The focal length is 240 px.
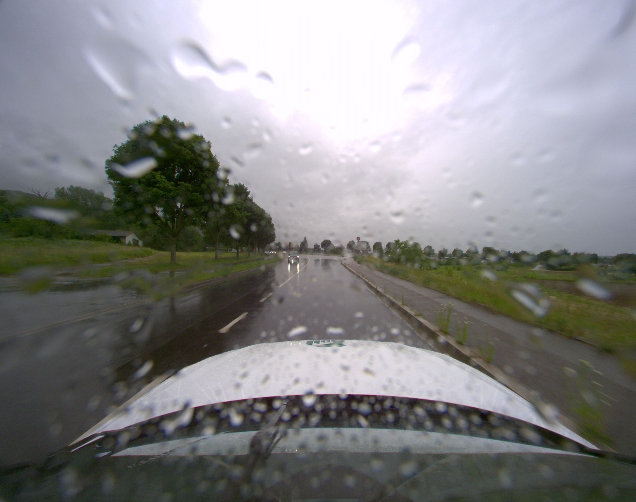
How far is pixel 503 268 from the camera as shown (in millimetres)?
79504

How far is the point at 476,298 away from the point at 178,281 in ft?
37.3

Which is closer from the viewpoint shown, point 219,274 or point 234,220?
point 219,274

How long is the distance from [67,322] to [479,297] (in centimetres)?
994

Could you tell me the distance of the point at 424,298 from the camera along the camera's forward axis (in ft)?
22.9

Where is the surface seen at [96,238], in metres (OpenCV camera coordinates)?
(-61.28, -2.86, 64.38)

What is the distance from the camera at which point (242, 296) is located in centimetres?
847

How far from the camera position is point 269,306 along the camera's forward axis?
685 centimetres

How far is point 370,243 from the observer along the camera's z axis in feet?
128

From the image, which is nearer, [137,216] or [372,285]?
[372,285]

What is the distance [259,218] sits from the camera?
38.6m

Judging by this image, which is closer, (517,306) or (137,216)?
(517,306)

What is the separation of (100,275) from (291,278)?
32.2 ft

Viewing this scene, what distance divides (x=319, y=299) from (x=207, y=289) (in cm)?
740

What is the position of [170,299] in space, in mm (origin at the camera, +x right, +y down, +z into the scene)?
(-6319, 2048, 9912)

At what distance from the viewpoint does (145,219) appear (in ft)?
63.0

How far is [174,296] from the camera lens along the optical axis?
9738 mm

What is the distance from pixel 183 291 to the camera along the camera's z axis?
9.88m

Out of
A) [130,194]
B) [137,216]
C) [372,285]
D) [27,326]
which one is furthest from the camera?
[137,216]

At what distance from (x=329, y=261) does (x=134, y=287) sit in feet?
102

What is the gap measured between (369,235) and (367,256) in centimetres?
327

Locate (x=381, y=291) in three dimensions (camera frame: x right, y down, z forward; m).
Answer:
(2.06, 1.46, 8.37)

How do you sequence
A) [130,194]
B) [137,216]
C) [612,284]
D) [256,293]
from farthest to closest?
[612,284]
[137,216]
[130,194]
[256,293]
